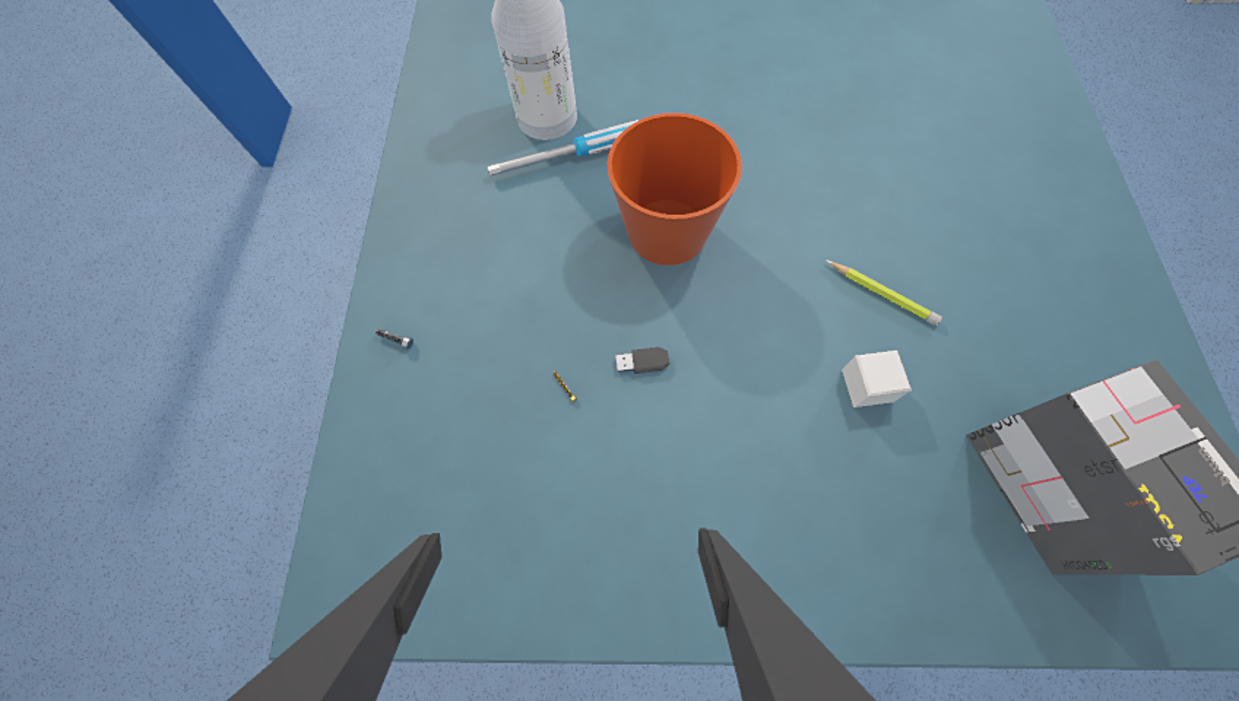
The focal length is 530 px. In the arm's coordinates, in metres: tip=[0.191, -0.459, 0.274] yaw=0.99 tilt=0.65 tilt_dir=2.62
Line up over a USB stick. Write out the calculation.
USB stick: at (643, 361)
Where the gripper would land if lowered straight down: (606, 558)
Gap right in the image ≈ 0.028 m
Gap up in the image ≈ 0.132 m
Image right, in the arm's axes = (cos(yaw), sin(yaw)) = (cos(0.99), sin(0.99)) = (0.549, 0.836)
Image up, in the arm's axes = (-sin(yaw), cos(yaw)) = (-0.836, 0.549)
Move = gap right · image right + gap up · image up = 0.028 · (0.549, 0.836) + 0.132 · (-0.836, 0.549) = (-0.095, 0.096) m
New position = tip + move = (0.191, -0.459) + (-0.095, 0.096) = (0.096, -0.363) m
Distance to move = √((-0.095)² + 0.096²) = 0.135 m
Lined up to begin with (within 0.02 m)? 0.135 ≥ 0.02, so no
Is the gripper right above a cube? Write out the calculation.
Cube: at (875, 378)
Where the gripper would land if lowered straight down: (606, 558)
Gap right in the image ≈ 0.181 m
Gap up in the image ≈ 0.107 m
Image right, in the arm's axes = (cos(yaw), sin(yaw)) = (cos(0.99), sin(0.99)) = (0.549, 0.836)
Image up, in the arm's axes = (-sin(yaw), cos(yaw)) = (-0.836, 0.549)
Move = gap right · image right + gap up · image up = 0.181 · (0.549, 0.836) + 0.107 · (-0.836, 0.549) = (0.010, 0.210) m
New position = tip + move = (0.191, -0.459) + (0.010, 0.210) = (0.201, -0.249) m
Distance to move = √(0.010² + 0.210²) = 0.210 m
Lined up (within 0.02 m)? 0.210 ≥ 0.02, so no
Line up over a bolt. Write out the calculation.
Bolt: at (564, 387)
Where the gripper would land if lowered straight down: (606, 558)
Gap right in the image ≈ -0.029 m
Gap up in the image ≈ 0.115 m
Image right, in the arm's axes = (cos(yaw), sin(yaw)) = (cos(0.99), sin(0.99)) = (0.549, 0.836)
Image up, in the arm's axes = (-sin(yaw), cos(yaw)) = (-0.836, 0.549)
Move = gap right · image right + gap up · image up = -0.029 · (0.549, 0.836) + 0.115 · (-0.836, 0.549) = (-0.112, 0.039) m
New position = tip + move = (0.191, -0.459) + (-0.112, 0.039) = (0.079, -0.420) m
Distance to move = √((-0.112)² + 0.039²) = 0.119 m
Lined up to begin with (within 0.02 m)? 0.119 ≥ 0.02, so no
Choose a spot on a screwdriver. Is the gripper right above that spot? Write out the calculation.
Screwdriver: at (576, 148)
Where the gripper would land if lowered straight down: (606, 558)
Gap right in the image ≈ -0.021 m
Gap up in the image ≈ 0.328 m
Image right, in the arm's axes = (cos(yaw), sin(yaw)) = (cos(0.99), sin(0.99)) = (0.549, 0.836)
Image up, in the arm's axes = (-sin(yaw), cos(yaw)) = (-0.836, 0.549)
Move = gap right · image right + gap up · image up = -0.021 · (0.549, 0.836) + 0.328 · (-0.836, 0.549) = (-0.286, 0.163) m
New position = tip + move = (0.191, -0.459) + (-0.286, 0.163) = (-0.095, -0.296) m
Distance to move = √((-0.286)² + 0.163²) = 0.329 m
Lined up (within 0.02 m)? 0.329 ≥ 0.02, so no
